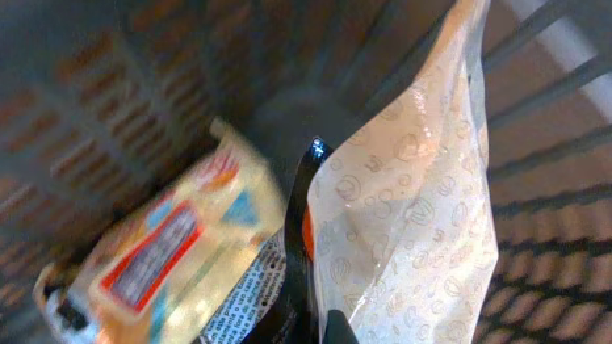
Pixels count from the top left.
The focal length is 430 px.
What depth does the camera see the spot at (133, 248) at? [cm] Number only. 29.4
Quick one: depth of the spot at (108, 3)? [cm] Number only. 15.8
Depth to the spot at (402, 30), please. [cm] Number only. 27.2
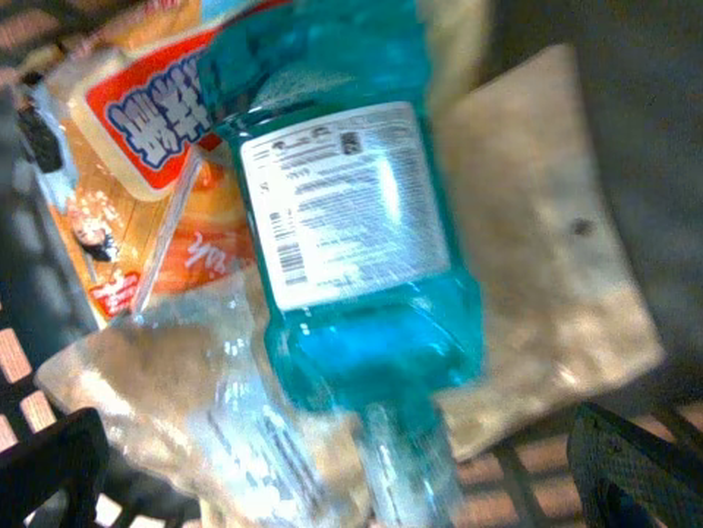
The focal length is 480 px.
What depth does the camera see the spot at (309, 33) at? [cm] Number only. 15.0
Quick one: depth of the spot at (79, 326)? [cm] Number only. 24.9
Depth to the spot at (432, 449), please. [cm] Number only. 15.9
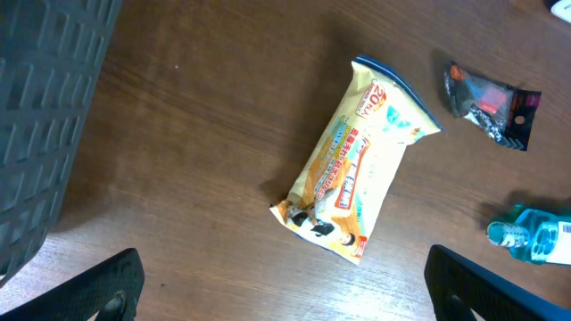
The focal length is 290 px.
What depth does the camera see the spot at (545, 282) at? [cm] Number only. 43.5
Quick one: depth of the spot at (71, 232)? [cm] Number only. 31.1
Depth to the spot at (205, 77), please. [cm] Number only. 31.0
